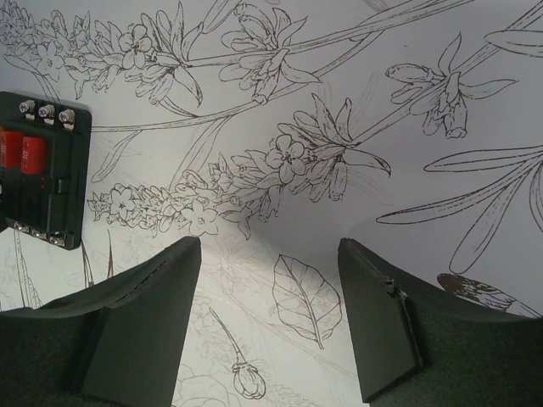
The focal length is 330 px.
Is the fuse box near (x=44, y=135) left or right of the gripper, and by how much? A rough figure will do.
left: 12 cm
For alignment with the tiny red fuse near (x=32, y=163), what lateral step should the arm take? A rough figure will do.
left: 12 cm
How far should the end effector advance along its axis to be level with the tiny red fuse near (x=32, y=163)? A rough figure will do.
4 cm
